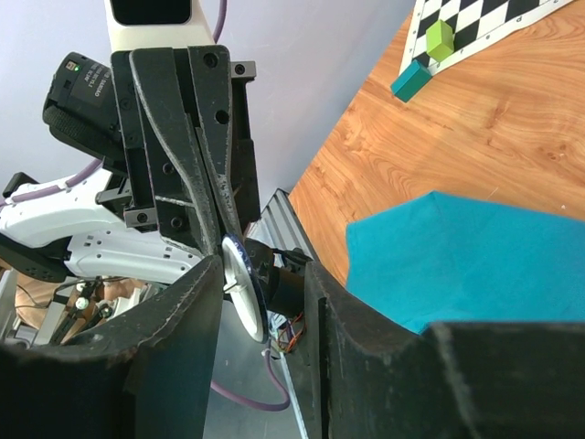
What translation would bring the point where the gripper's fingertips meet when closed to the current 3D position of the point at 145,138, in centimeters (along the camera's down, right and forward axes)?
(-6.0, -6.7, 5.6)

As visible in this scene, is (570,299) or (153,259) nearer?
(570,299)

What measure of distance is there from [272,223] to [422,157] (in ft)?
1.192

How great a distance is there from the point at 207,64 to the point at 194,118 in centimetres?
3.3

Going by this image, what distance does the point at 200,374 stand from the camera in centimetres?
10.6

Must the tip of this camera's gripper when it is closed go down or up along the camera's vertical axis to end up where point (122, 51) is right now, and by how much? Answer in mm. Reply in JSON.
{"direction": "up", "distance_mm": 105}

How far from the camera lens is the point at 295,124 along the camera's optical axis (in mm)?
770

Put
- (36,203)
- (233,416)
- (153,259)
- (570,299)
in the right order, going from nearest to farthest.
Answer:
1. (570,299)
2. (36,203)
3. (153,259)
4. (233,416)

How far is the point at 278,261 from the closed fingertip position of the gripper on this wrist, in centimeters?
51.1

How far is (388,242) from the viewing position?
471 mm

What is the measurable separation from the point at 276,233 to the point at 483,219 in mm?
442

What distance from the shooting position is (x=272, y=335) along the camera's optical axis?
24.04 inches

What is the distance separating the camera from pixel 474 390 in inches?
1.22

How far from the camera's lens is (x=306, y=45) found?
702 millimetres

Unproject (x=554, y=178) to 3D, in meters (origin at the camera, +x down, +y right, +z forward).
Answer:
(-0.035, 0.226, 0.344)

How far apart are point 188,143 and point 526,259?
270mm

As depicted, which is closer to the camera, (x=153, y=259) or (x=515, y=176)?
(x=515, y=176)

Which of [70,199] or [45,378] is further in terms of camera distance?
[70,199]

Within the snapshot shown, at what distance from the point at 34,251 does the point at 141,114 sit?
35.0cm

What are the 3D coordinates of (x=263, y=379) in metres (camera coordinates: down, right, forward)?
(0.241, -0.044, 0.591)

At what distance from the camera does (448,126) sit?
1.578ft

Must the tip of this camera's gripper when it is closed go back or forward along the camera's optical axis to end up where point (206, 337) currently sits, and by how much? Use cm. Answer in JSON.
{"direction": "back", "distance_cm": 3.7}

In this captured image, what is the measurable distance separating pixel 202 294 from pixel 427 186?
16.20 inches

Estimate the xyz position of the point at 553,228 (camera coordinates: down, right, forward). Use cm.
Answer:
(0.7, 20.1, 30.8)

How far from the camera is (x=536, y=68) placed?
406 millimetres

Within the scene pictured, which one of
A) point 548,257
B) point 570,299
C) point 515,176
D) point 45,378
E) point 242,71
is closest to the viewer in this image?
point 45,378

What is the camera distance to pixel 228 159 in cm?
18.5
